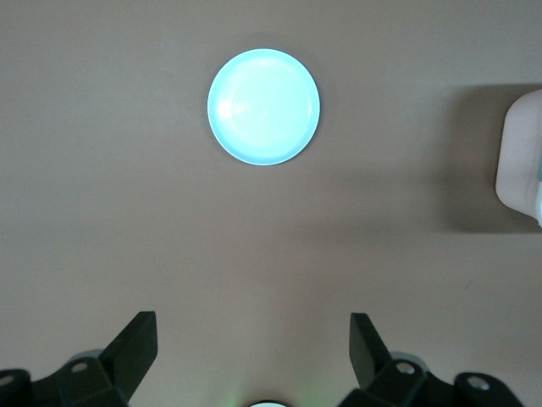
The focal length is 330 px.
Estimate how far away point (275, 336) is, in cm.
65.0
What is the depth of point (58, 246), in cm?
62.0
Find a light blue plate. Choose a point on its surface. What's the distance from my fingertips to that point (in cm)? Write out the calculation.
Where the fingertips would meet: pixel (253, 331), depth ≈ 16.4 cm
Light blue plate: pixel (264, 101), depth ≈ 55.2 cm
Forward = object depth - fingertip depth = 55.2 - 16.4 = 38.8 cm
Right of the fingertips ≈ -0.5 cm
Down from the fingertips ≈ -24.0 cm
Distance = sqrt(forward^2 + right^2 + down^2) = sqrt(38.8^2 + (-0.5)^2 + (-24.0)^2) = 45.6 cm
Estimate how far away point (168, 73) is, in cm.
55.1
